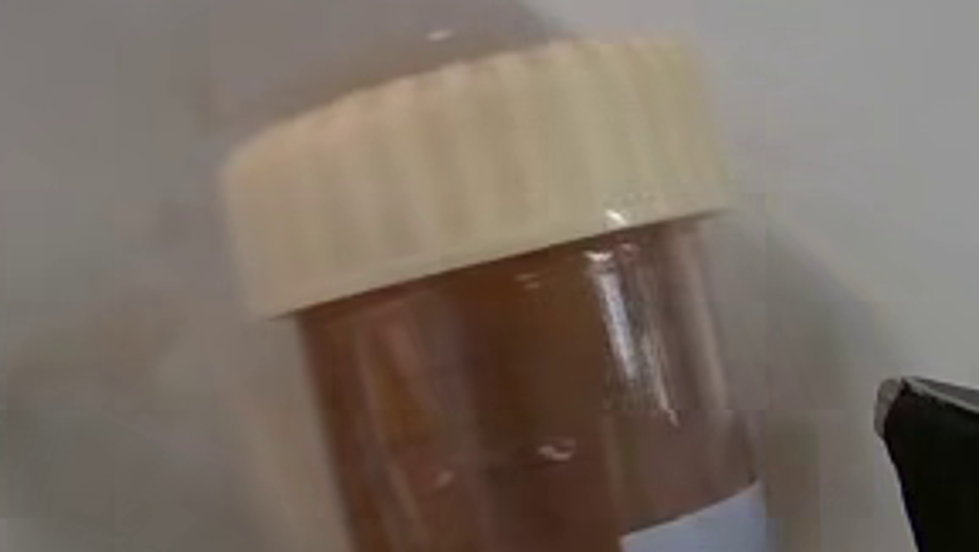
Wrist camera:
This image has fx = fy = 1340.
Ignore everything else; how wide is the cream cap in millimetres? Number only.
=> 13
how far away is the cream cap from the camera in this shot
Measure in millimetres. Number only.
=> 87
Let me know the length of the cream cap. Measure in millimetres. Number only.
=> 34
